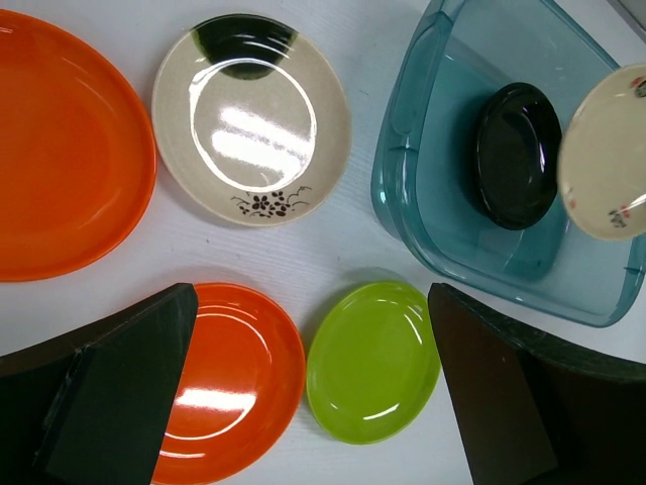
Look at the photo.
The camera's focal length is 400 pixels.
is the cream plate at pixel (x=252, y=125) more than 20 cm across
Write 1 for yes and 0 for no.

0

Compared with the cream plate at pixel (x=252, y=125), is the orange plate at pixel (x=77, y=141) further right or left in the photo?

left

